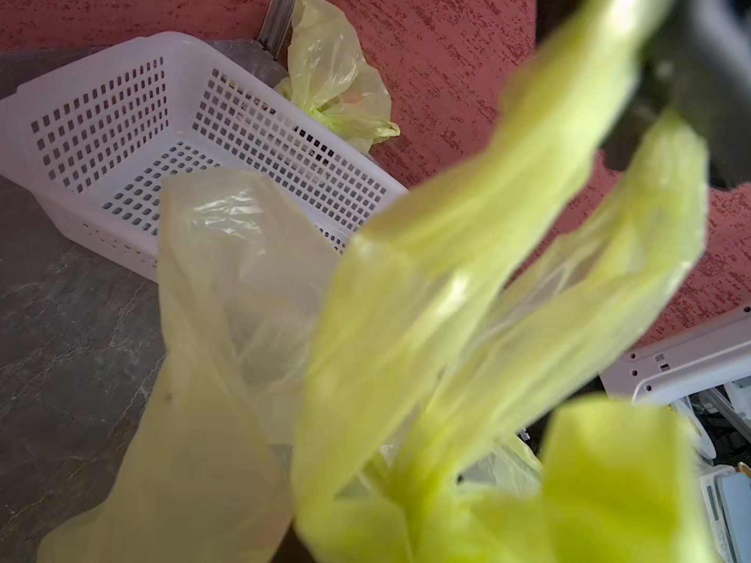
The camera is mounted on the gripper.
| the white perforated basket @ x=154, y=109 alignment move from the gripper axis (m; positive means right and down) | (-0.257, -0.045) |
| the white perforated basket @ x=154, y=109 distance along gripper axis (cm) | 35.6 |
